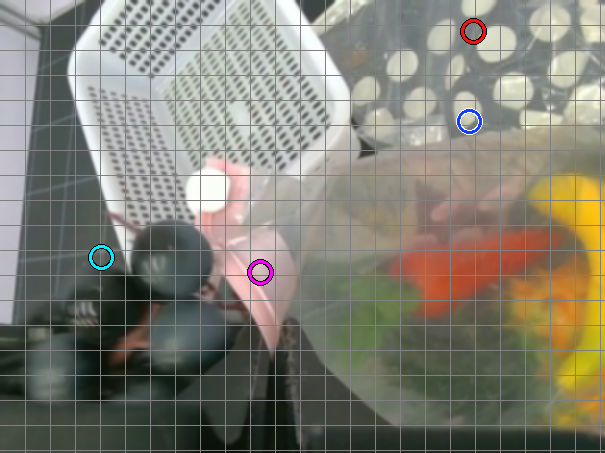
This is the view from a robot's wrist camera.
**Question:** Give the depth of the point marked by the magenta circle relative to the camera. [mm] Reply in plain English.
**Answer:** Depth: 137 mm.

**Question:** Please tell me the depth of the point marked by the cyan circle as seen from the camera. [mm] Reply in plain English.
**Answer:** It's about 696 mm away.

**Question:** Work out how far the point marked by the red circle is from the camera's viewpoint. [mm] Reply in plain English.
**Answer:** Looks like 452 mm.

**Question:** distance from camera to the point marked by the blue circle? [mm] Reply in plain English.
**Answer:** Approximately 434 mm.

